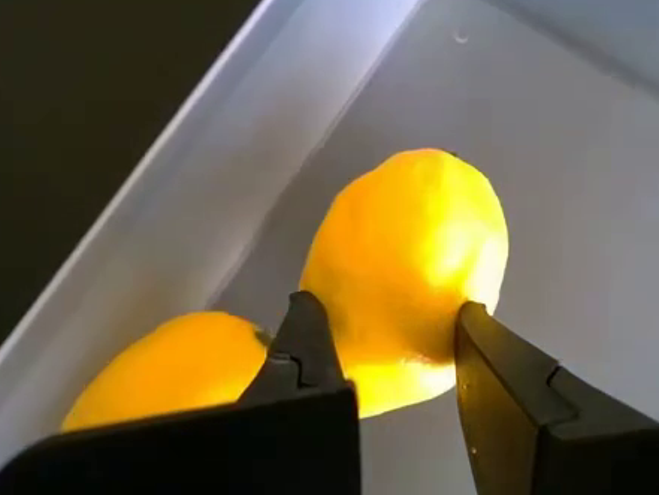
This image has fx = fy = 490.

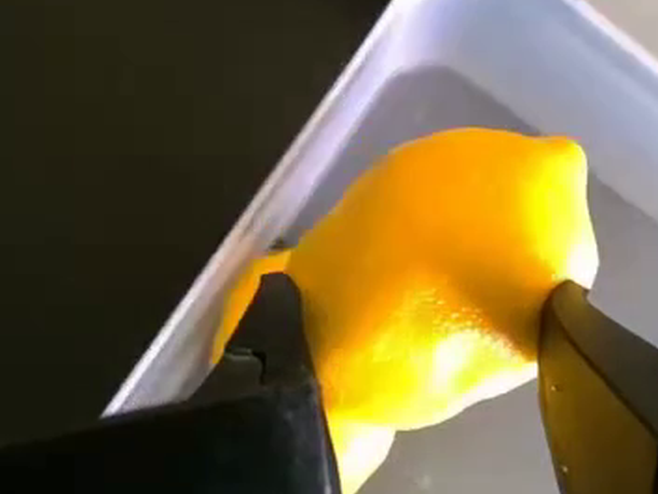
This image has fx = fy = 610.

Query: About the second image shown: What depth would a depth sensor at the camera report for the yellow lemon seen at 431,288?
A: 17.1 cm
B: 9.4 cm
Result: B
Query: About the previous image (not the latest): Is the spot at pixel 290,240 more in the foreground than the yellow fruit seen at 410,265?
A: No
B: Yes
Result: A
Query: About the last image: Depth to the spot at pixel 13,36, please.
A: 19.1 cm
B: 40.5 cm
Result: A
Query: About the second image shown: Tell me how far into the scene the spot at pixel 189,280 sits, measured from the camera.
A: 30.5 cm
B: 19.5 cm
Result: B
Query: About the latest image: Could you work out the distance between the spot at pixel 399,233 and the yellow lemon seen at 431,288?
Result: 1.0 cm
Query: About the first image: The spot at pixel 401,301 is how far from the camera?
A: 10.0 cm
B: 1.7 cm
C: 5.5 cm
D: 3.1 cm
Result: A
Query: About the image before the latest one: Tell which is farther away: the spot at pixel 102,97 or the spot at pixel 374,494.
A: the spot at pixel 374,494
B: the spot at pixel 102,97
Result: B
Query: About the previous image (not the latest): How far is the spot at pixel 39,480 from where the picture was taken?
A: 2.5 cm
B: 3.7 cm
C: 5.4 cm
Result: B
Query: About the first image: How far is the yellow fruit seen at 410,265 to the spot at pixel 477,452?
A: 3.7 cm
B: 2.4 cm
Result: A
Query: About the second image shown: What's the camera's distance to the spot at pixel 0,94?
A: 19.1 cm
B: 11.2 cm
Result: A
